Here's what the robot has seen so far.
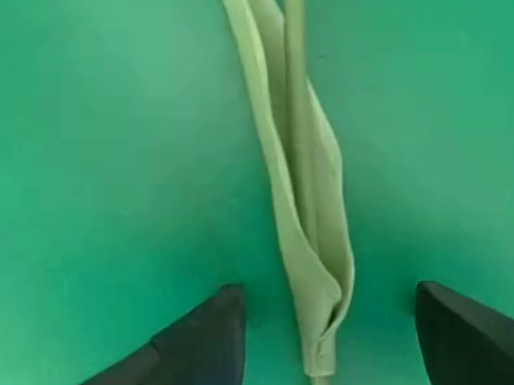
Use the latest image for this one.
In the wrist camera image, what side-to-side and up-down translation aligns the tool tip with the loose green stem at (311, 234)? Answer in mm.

That's 4 millimetres to the left and 18 millimetres up.

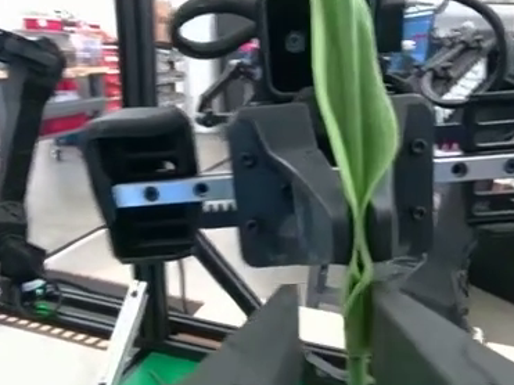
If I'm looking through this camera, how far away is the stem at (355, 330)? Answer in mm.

Close to 104 millimetres.

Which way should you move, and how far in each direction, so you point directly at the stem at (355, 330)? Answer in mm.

Correction is 7 millimetres to the right and 2 millimetres down.

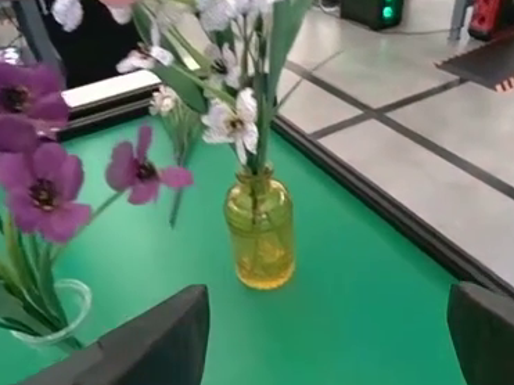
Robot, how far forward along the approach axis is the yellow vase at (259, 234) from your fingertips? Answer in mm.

About 290 millimetres.

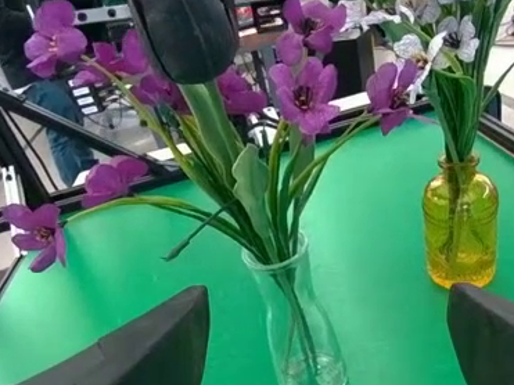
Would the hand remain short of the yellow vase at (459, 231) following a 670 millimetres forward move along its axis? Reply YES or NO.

NO

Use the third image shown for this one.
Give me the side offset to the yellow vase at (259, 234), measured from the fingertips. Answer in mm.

Close to 31 millimetres to the left.

